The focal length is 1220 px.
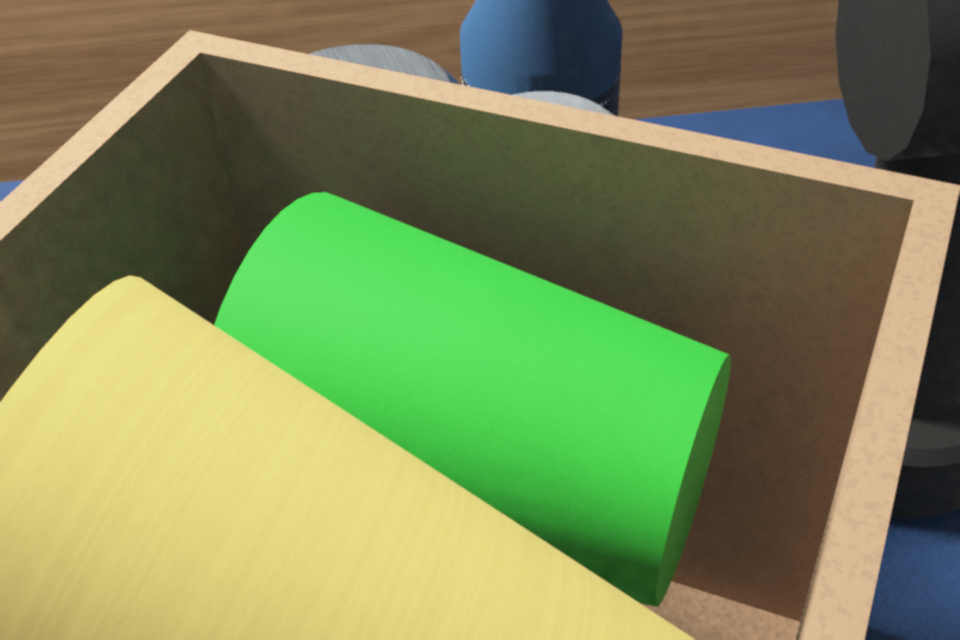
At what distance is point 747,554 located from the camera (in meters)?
0.370

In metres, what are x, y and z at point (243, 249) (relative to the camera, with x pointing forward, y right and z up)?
(0.368, -0.071, 0.021)

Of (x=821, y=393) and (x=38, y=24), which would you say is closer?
(x=821, y=393)

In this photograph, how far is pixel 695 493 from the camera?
0.279m

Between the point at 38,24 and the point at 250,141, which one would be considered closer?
the point at 250,141

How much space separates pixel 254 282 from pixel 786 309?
0.131m

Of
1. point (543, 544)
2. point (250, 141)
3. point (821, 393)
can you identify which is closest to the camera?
point (543, 544)

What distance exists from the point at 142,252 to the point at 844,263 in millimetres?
177

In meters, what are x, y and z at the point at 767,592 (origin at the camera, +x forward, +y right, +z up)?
(0.379, 0.089, -0.085)

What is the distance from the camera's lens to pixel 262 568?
0.163m

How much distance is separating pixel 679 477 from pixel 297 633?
0.332ft

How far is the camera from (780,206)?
0.924 feet

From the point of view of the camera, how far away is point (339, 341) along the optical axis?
253 mm

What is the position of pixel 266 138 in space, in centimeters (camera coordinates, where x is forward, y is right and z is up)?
(33.3, -5.8, 4.9)

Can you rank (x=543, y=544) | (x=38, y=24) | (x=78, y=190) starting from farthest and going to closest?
1. (x=38, y=24)
2. (x=78, y=190)
3. (x=543, y=544)

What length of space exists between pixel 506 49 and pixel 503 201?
0.437ft

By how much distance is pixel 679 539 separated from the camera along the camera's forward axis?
271 millimetres

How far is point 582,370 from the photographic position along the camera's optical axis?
24.9 cm

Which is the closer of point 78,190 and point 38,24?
point 78,190

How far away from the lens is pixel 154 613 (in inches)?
6.19

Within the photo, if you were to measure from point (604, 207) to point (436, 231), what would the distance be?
0.051 meters

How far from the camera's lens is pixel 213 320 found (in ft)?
1.187

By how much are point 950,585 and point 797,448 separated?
0.339 ft
